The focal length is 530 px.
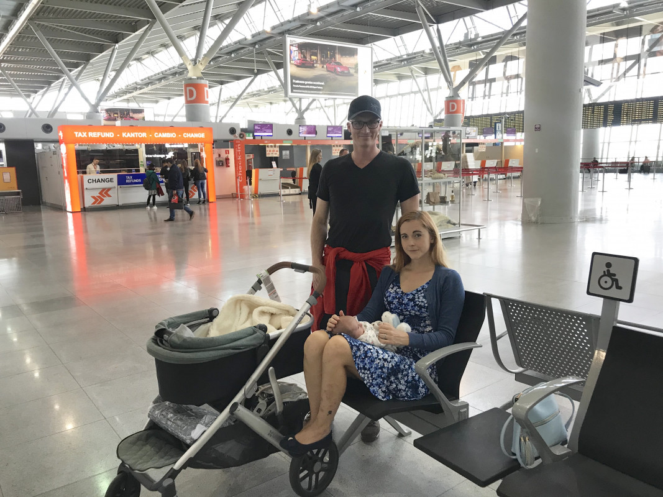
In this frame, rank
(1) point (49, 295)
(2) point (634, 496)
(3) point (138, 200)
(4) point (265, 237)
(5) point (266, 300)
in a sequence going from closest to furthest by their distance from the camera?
1. (2) point (634, 496)
2. (5) point (266, 300)
3. (1) point (49, 295)
4. (4) point (265, 237)
5. (3) point (138, 200)

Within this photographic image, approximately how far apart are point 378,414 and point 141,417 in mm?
1688

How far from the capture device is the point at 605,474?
169 centimetres

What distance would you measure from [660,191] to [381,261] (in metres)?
19.6

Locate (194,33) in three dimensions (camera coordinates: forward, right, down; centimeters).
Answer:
(2636, -675, -1060)

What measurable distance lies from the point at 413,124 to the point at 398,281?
139 ft

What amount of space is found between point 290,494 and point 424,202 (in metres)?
7.43

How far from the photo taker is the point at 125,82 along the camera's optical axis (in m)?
39.4

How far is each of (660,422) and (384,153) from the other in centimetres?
167

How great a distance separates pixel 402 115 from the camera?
145 feet

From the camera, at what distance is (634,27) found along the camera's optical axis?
89.2ft

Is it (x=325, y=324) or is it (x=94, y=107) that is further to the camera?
(x=94, y=107)

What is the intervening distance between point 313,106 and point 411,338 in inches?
2046

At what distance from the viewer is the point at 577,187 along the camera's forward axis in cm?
1134

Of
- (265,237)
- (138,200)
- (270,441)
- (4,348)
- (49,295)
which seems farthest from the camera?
(138,200)

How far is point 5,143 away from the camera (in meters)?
20.5

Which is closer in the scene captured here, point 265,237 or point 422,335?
point 422,335

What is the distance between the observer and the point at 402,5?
20000 mm

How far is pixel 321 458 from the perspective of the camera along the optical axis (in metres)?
2.33

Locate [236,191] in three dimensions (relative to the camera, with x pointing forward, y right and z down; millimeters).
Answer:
(22109, -3939, -2381)

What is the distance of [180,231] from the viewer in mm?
11586

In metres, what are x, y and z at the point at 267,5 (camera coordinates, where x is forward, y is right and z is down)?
(21.84, -2.62, -9.96)

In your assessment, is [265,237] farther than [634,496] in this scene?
Yes
